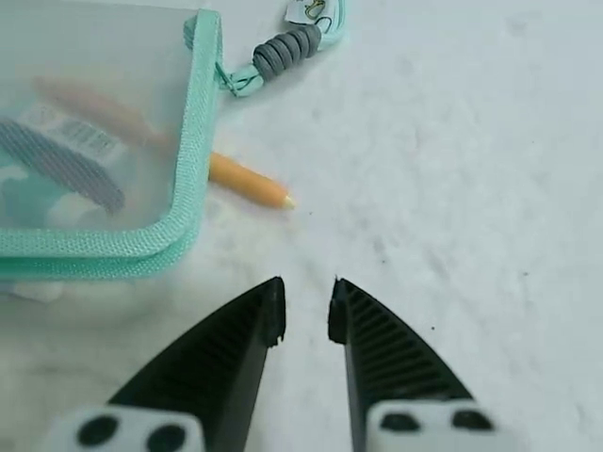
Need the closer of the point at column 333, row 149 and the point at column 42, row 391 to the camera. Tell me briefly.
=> The point at column 42, row 391 is closest.
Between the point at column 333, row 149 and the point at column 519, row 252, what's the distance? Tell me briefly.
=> 0.113 meters or so.
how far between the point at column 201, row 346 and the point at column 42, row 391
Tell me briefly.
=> My estimate is 0.117 meters.
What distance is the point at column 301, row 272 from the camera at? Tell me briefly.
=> Roughly 0.207 meters.
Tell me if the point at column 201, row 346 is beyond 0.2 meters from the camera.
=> no
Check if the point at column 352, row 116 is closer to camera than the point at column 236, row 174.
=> no
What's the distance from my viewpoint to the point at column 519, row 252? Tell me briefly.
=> Somewhere near 0.221 meters.
